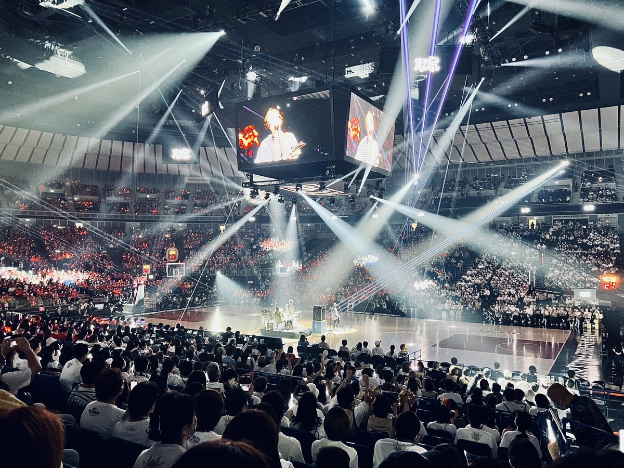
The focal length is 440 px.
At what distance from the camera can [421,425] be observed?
4516 mm

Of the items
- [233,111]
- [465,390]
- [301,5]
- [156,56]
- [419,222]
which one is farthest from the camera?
[419,222]

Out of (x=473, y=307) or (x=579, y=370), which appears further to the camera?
(x=473, y=307)

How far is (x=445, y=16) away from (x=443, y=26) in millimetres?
449

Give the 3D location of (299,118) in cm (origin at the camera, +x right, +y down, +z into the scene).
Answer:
(-31, -296, 1118)

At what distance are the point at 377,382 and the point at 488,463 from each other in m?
6.26

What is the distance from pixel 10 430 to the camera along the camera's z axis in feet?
4.56

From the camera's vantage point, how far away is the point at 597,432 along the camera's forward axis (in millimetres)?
3322

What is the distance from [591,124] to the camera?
2670cm

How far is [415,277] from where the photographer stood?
28.4 meters

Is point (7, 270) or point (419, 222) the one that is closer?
point (7, 270)

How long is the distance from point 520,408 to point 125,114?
26.2 meters

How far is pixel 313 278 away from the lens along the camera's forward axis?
32.8 m

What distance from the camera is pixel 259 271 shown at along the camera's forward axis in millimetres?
34375

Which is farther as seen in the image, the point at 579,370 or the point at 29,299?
the point at 29,299

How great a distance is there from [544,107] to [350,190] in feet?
28.8

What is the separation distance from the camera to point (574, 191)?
98.5 ft

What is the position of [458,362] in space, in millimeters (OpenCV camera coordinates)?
(4747, 4142, 14141)

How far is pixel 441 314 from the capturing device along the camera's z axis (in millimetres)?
24641

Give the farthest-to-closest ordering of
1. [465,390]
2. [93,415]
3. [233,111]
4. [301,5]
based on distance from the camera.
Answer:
[233,111] → [301,5] → [465,390] → [93,415]

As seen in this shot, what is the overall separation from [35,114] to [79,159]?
10.6m

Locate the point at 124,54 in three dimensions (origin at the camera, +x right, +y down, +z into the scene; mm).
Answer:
(-6994, -6684, 16328)

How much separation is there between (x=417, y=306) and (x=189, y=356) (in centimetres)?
1832
